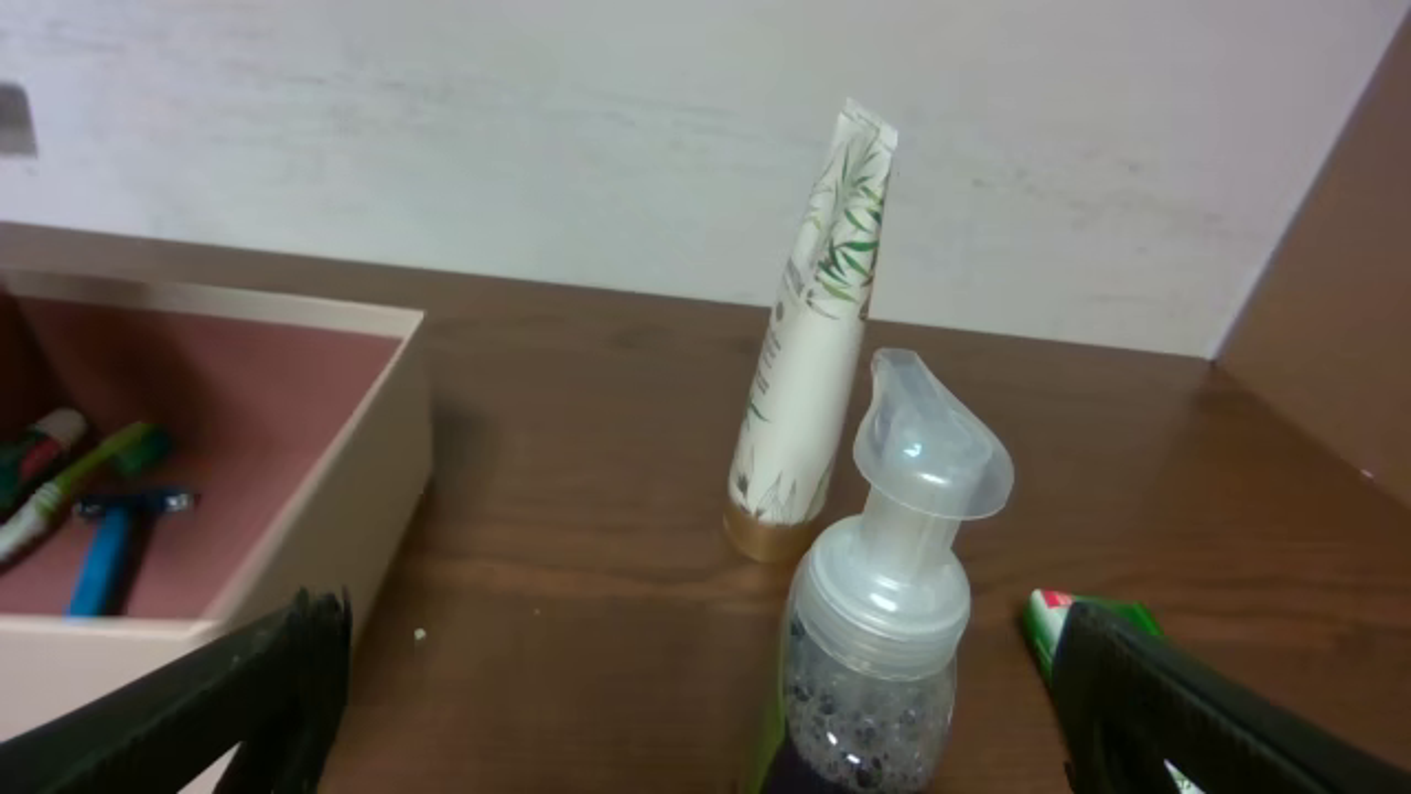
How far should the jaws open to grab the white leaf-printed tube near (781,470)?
approx. 3.9 centimetres
